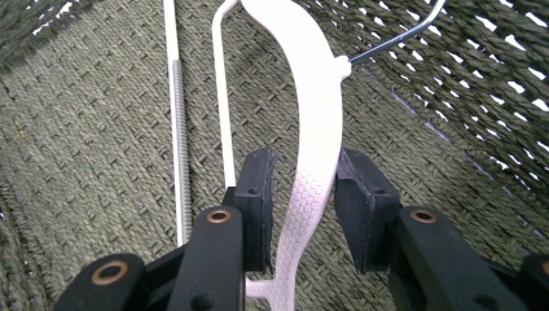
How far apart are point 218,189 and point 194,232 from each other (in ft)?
0.38

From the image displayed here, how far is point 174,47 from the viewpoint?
0.688ft

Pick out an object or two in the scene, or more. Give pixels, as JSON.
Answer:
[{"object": "white plastic hanger", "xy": [317, 97]}]

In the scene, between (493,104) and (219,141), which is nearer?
(493,104)

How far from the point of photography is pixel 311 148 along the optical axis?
0.261ft

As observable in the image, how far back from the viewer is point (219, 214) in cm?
7.3

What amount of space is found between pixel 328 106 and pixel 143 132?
0.530ft

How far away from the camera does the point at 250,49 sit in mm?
203

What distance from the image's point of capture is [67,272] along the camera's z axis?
18.1 cm

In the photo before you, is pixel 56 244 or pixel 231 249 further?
pixel 56 244

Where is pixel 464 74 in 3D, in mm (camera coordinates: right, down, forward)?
(90, -38, 131)

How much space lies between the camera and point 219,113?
0.634ft

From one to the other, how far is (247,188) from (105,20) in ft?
0.76

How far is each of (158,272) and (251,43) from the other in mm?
177

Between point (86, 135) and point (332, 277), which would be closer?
point (332, 277)

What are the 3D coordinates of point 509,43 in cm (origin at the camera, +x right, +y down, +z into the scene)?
(8.8, -4.2, 10.4)

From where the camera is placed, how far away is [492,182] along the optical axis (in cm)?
15.7

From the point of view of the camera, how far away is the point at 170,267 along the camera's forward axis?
0.215 feet
